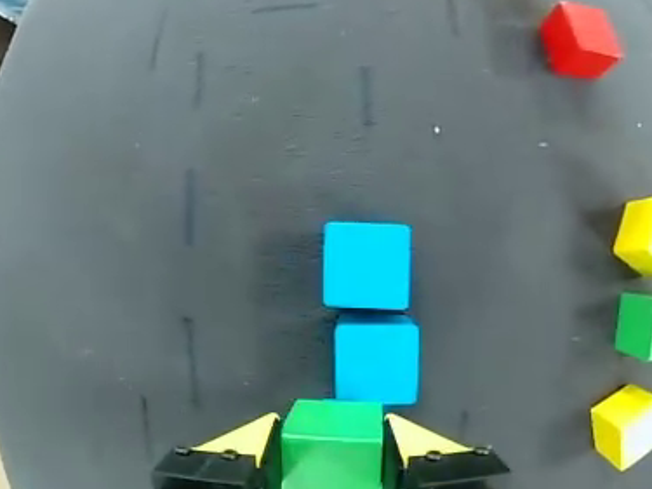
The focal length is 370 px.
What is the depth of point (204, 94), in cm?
15.9
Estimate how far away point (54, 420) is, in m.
0.178
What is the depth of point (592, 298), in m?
0.147
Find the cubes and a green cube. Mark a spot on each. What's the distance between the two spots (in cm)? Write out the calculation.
Cubes: pixel (367, 268), depth ~ 12.7 cm
Green cube: pixel (332, 465), depth ~ 9.9 cm
Gap in the image plane ~ 6.0 cm
Depth gap = 12.7 - 9.9 = 2.8 cm
Straight-line distance = sqrt(gap in the image plane**2 + depth gap**2) = sqrt(6.0**2 + 2.8**2) = 6.6 cm
